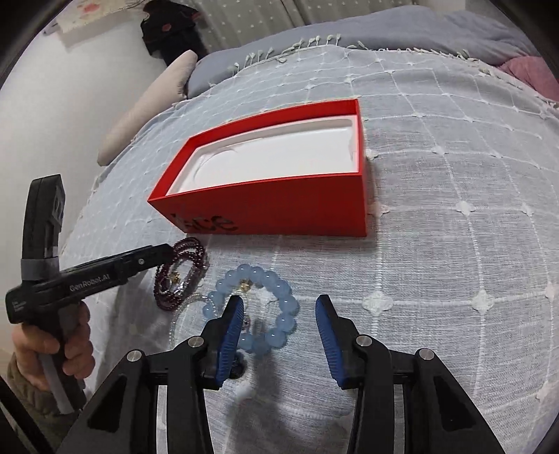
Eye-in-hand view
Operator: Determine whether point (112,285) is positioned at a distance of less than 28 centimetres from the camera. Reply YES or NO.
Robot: YES
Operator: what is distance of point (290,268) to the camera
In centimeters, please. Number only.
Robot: 14.7
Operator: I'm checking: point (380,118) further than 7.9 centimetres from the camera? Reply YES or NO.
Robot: YES
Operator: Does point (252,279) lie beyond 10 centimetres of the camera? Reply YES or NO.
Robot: YES
